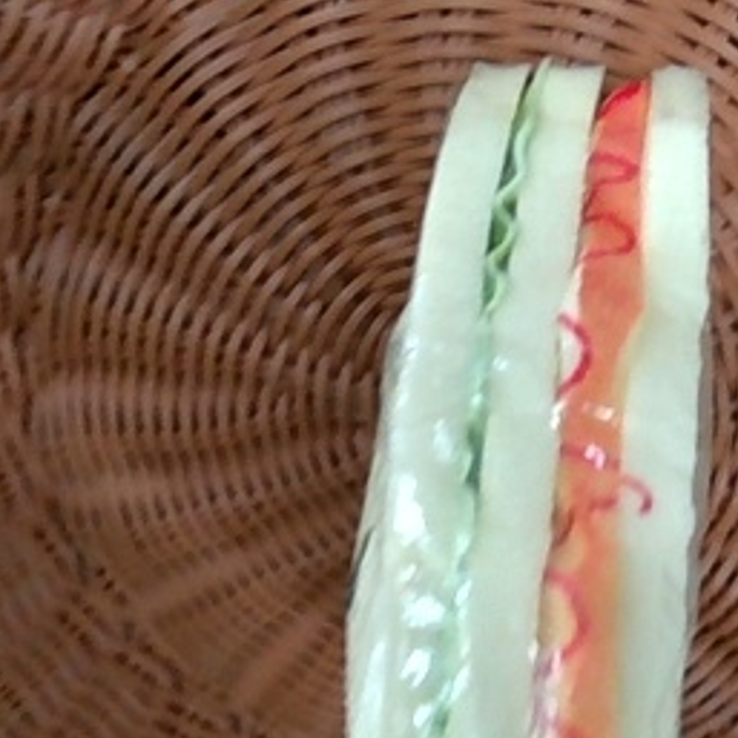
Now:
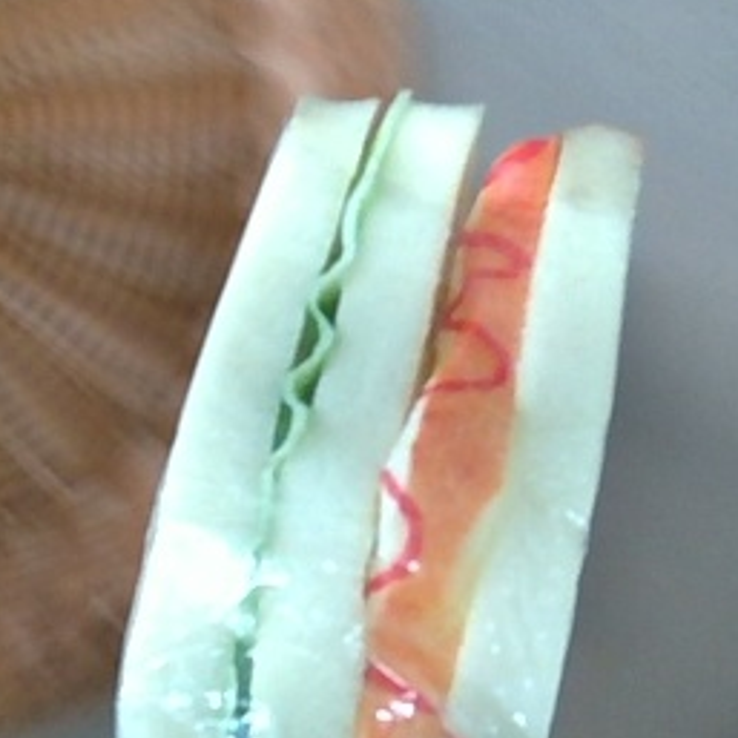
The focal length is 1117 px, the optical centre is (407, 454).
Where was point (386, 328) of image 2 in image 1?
moved
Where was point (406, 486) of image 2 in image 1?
moved
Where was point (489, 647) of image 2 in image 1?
moved
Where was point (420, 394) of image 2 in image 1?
moved
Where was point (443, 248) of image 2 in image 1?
moved
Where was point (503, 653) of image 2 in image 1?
moved
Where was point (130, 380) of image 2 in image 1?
[687, 690]
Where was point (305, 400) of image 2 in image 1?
moved
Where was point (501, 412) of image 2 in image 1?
moved
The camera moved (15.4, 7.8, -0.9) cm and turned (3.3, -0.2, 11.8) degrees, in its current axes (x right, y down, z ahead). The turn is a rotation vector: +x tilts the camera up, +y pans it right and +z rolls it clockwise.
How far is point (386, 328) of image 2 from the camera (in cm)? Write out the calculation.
Same point in image 1: it moved, so can't triangulate
Depth by eye: about 12.7 cm
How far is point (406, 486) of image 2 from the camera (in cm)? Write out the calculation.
Same point in image 1: it moved, so can't triangulate
Depth by eye: about 12.0 cm
